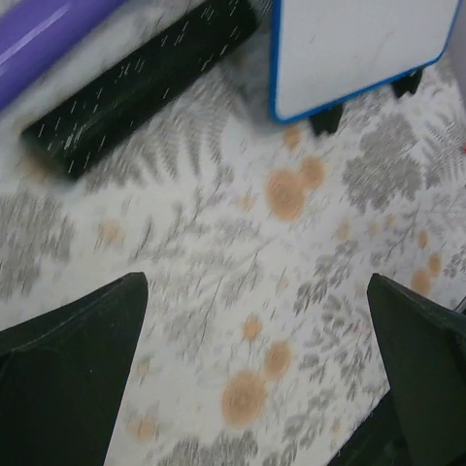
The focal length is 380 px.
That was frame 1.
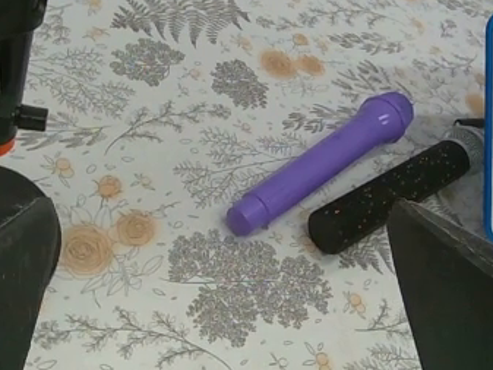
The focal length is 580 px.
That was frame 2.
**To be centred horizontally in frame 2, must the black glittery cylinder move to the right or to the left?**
Left.

